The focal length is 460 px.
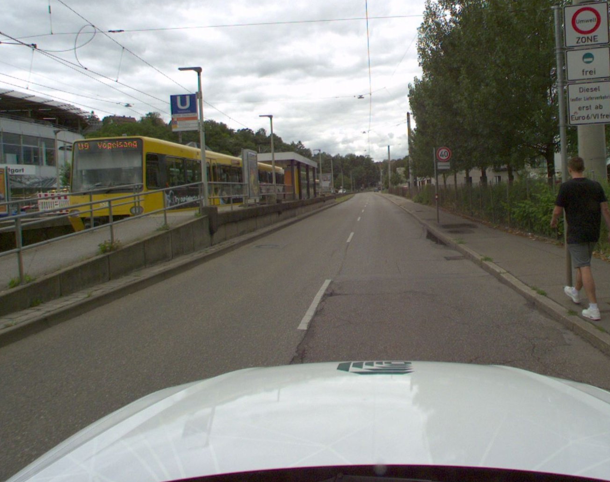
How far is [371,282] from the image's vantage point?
787 cm

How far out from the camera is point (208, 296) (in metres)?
7.49

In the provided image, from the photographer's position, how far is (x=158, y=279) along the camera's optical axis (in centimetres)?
885

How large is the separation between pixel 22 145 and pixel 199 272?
51.5m

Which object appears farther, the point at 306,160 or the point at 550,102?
the point at 306,160

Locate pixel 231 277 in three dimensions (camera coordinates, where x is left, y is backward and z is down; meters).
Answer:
(1.32, -8.98, 0.65)

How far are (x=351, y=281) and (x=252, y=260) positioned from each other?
3723mm

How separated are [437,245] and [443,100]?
677cm

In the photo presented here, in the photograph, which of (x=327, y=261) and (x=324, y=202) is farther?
(x=324, y=202)

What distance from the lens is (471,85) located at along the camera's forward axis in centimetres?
1628

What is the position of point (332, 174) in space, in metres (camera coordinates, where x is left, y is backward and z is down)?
(-3.34, -51.56, -7.50)

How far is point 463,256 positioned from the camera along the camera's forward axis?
1057 centimetres

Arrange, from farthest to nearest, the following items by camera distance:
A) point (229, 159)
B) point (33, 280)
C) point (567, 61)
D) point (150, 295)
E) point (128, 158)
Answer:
point (229, 159) > point (128, 158) > point (150, 295) > point (33, 280) > point (567, 61)

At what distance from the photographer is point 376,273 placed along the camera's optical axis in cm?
890

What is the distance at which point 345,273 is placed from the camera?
8.97 meters

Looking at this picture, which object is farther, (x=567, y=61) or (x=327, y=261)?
(x=327, y=261)

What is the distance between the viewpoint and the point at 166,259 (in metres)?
10.5

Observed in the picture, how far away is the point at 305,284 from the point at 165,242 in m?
3.87

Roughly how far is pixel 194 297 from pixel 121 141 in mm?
9560

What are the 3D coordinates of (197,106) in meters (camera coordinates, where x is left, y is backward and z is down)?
(2.91, -12.93, -3.72)

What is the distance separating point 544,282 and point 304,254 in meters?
6.53

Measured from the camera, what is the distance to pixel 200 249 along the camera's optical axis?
1228cm

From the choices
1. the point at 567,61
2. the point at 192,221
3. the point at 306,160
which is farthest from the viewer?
the point at 306,160
